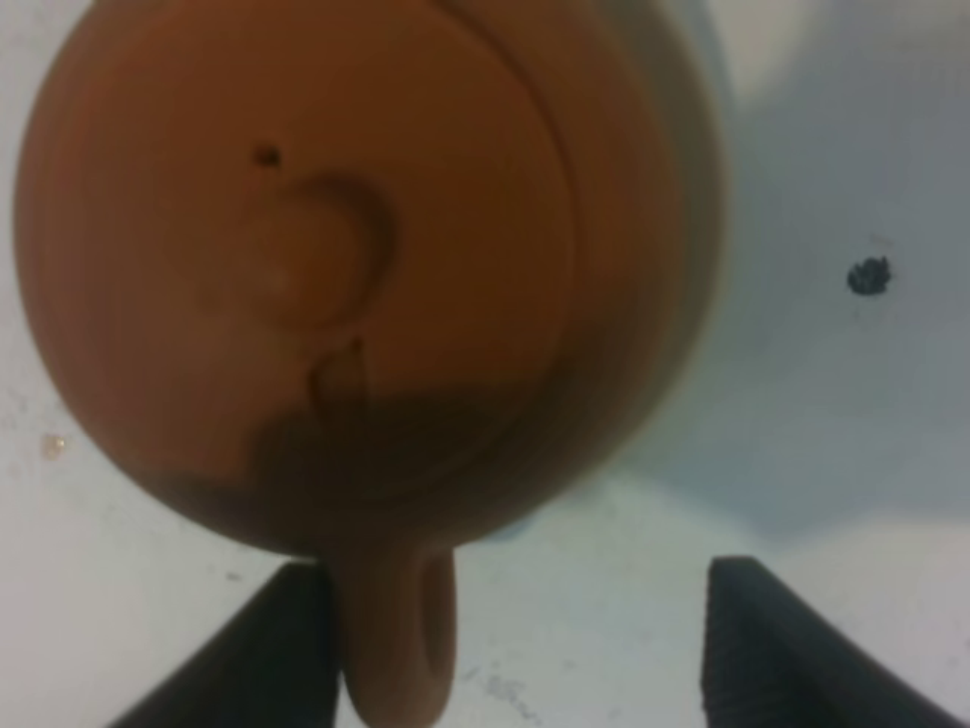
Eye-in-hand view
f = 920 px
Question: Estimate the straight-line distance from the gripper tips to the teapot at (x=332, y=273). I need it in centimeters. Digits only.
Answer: 5.1

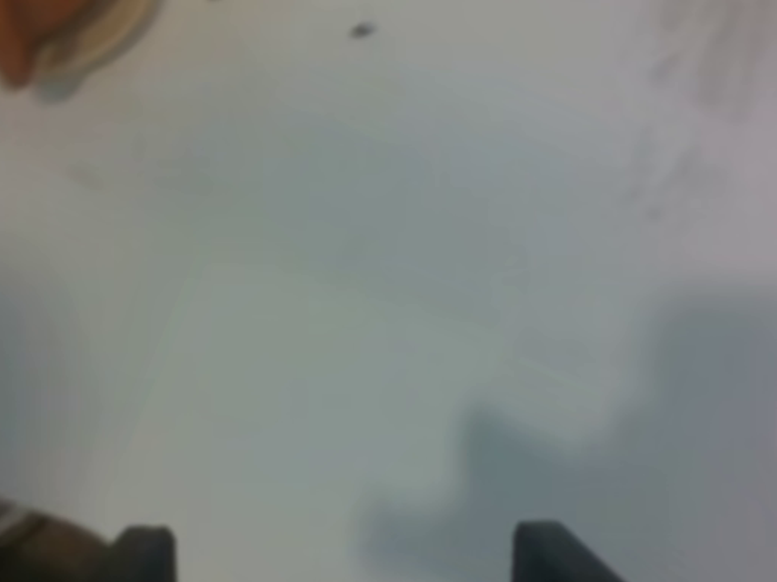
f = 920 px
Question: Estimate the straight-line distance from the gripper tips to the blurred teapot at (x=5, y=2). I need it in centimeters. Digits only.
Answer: 29.6

